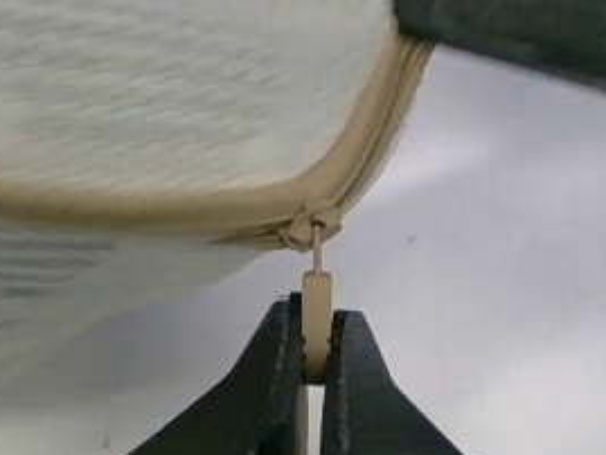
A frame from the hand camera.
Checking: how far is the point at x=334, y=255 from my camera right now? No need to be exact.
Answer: 13 in.
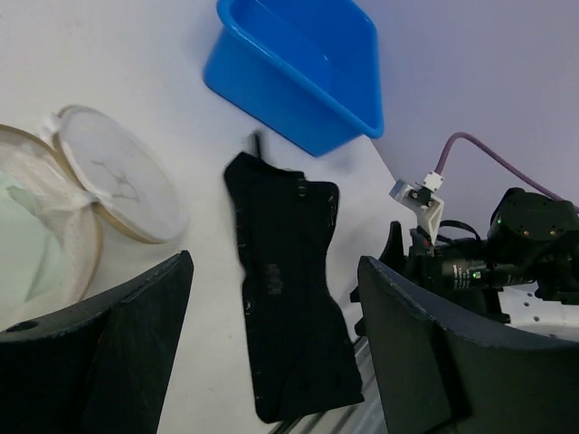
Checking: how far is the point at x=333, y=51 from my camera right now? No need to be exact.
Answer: 32 in.
